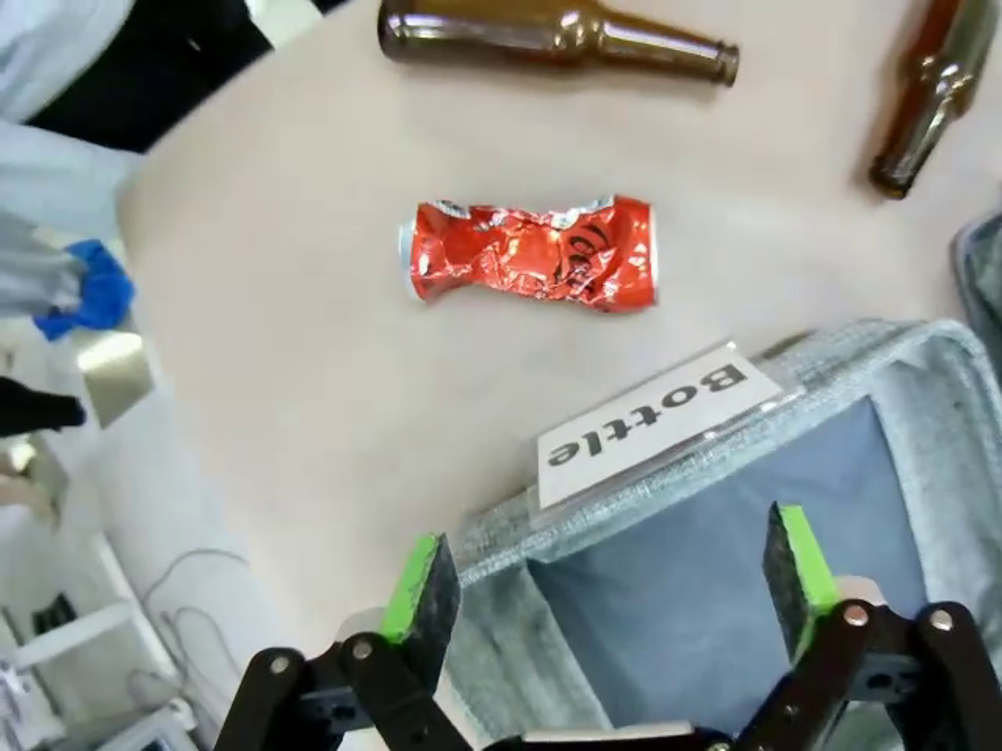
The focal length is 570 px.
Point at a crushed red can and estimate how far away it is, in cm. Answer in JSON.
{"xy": [589, 257], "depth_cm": 25.5}
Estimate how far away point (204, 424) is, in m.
0.332
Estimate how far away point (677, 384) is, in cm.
26.5
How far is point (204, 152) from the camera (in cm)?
33.0
